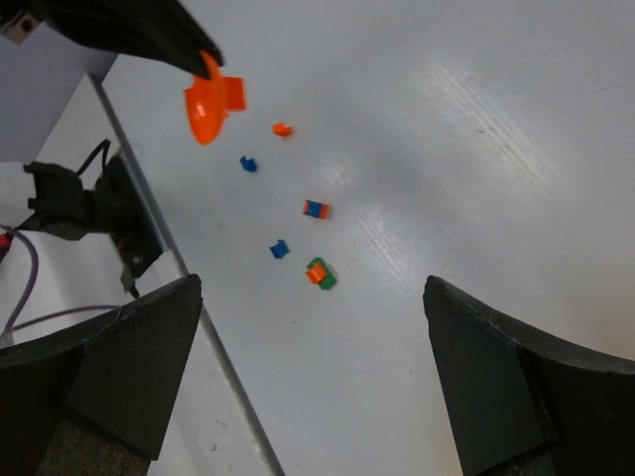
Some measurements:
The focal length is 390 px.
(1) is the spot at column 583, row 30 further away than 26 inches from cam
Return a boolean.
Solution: false
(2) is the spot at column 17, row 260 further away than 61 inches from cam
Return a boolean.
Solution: false
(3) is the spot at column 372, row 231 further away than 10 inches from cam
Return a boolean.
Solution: true
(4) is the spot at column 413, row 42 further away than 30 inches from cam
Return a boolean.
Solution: false
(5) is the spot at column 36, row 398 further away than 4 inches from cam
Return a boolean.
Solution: false
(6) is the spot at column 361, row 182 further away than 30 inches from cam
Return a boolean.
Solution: false
